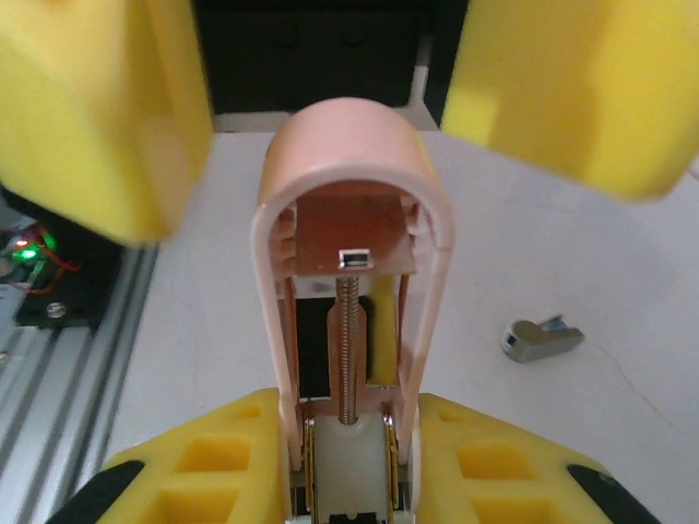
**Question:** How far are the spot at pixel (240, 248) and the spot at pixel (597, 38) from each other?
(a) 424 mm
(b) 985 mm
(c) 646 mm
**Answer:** a

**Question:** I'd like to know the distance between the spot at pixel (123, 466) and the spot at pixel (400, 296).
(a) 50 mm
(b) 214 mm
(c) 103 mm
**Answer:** a

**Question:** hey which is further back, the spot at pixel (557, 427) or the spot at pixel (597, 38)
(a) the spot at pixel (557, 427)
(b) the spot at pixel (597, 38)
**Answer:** a

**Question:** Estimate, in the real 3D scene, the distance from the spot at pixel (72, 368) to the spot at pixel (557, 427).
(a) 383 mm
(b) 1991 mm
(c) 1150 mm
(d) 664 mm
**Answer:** a

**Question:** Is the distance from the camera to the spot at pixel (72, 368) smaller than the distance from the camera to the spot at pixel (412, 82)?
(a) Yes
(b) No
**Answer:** b

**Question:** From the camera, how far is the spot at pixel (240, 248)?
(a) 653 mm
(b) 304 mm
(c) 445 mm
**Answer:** c

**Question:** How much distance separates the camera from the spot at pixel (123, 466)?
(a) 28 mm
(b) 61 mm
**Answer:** b

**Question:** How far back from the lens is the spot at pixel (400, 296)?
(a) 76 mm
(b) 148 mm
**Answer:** a

